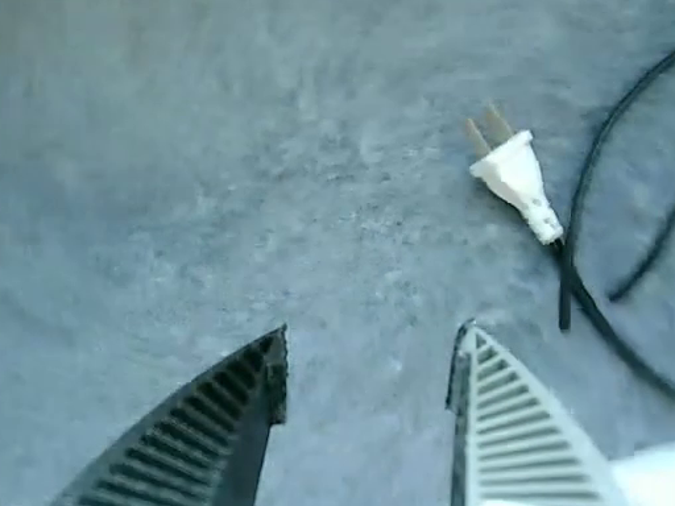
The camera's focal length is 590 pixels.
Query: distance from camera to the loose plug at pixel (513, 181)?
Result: Approx. 0.202 meters.
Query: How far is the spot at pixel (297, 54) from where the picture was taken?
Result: Approx. 0.225 meters.
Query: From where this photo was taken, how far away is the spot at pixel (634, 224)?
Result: Approx. 0.208 meters.
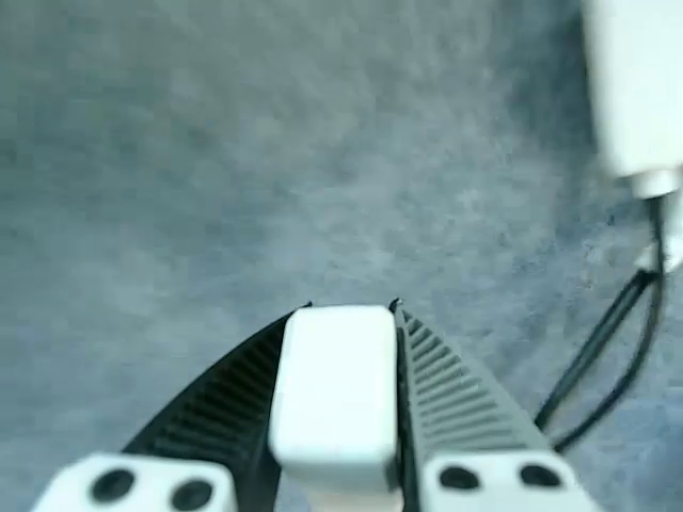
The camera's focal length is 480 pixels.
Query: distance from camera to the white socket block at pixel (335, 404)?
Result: Approx. 0.096 meters.
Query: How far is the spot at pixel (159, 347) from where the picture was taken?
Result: Approx. 0.180 meters.
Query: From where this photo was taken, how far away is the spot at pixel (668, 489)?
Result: Approx. 0.186 meters.
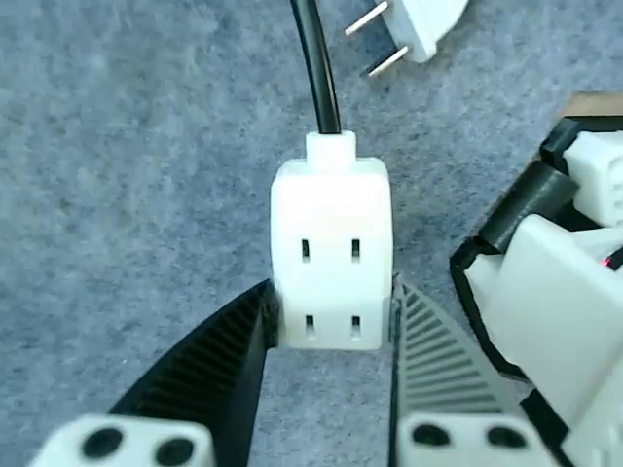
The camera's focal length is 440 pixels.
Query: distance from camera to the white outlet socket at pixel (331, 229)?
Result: Approx. 0.122 meters.
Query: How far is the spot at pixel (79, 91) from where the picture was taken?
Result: Approx. 0.132 meters.
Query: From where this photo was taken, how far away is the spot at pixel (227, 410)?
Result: Approx. 0.086 meters.
